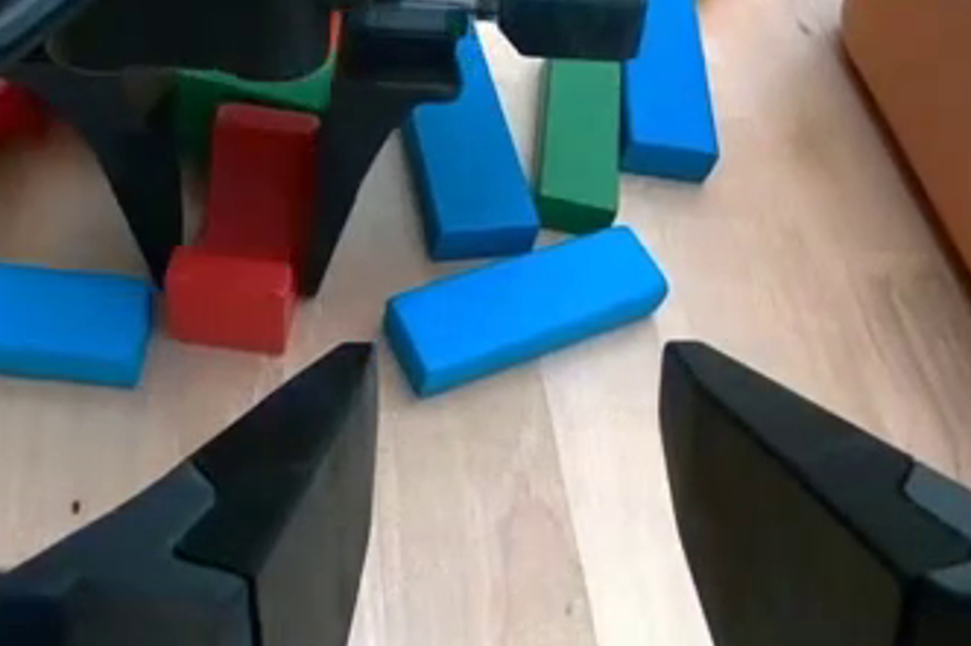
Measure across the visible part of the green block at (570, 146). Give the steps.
Physical span ≈ 2.4 cm
Endpoints: (540, 146), (619, 148)
Apparent span = √((619 - 540)² + (148 - 146)²) = 79 px
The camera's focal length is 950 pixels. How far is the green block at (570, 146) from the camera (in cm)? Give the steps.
Depth = focal length · physical span / apparent span = 950 · 2.4 / 79 = 28.9 cm
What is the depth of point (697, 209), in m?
0.291
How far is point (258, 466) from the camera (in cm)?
7.3
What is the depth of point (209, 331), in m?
0.235
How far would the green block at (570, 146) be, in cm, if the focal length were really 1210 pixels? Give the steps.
Depth = focal length · physical span / apparent span = 1210 · 2.4 / 79 = 36.8 cm
